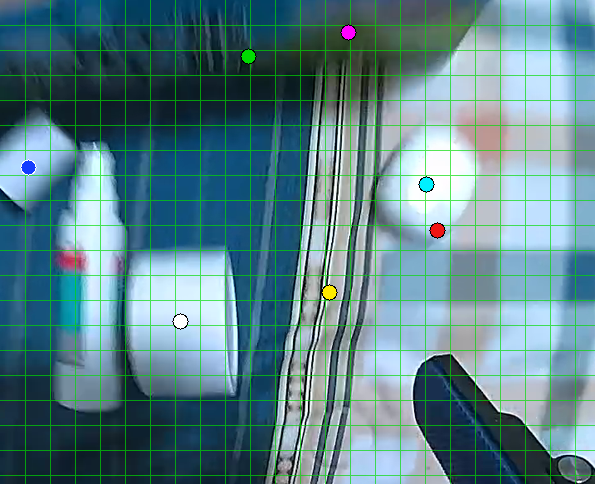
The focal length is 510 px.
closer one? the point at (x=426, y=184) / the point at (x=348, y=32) point at (x=348, y=32)
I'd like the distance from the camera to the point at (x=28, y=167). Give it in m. 0.217
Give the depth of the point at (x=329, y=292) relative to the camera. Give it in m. 0.235
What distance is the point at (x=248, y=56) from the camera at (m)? 0.213
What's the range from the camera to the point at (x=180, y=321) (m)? 0.196
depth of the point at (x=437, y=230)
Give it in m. 0.236
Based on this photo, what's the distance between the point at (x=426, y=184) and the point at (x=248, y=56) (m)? 0.100
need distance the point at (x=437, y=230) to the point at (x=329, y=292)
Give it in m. 0.059
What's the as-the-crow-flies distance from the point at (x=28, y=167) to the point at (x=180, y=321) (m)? 0.107
